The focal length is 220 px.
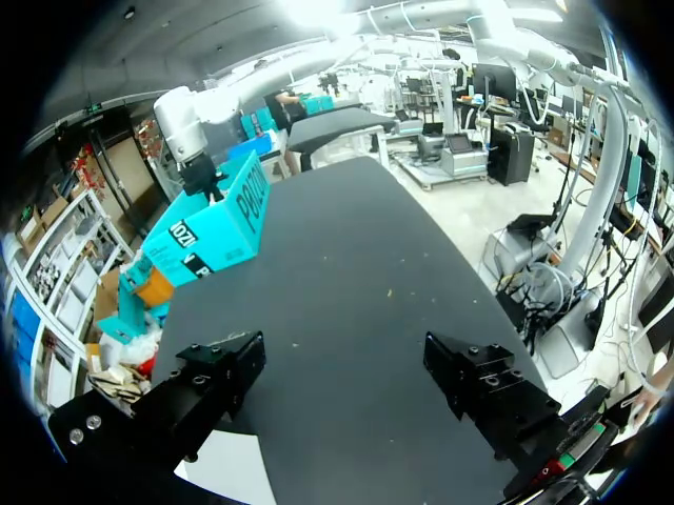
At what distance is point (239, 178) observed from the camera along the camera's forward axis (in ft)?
1.564

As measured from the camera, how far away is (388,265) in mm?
384

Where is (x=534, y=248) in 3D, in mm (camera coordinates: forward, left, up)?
(777, -919, 47)

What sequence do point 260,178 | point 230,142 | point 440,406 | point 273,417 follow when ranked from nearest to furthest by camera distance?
point 440,406
point 273,417
point 260,178
point 230,142

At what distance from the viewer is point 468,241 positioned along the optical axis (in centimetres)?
132.4

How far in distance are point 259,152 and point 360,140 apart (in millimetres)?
1806

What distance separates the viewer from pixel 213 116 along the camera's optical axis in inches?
15.10

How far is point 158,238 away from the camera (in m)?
0.378

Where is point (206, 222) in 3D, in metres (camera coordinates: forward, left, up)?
(0.393, 0.281, 0.074)

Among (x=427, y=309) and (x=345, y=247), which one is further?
(x=345, y=247)

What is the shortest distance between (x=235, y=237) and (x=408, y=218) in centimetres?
37.4

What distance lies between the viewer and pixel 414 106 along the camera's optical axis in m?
3.221

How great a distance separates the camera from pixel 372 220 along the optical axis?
19.00 inches

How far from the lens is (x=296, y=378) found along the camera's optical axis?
0.276m

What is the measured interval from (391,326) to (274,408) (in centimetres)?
20.6

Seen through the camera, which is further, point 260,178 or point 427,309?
point 260,178

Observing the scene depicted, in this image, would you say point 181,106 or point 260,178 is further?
point 260,178

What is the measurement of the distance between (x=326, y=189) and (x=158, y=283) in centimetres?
146.7

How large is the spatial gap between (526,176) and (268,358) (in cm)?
262.2

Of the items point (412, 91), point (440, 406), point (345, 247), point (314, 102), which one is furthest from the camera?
point (412, 91)

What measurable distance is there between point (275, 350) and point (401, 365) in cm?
18.9

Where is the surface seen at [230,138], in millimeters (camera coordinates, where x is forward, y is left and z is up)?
(1428, 907, 965)

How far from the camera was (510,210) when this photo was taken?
4.716 feet
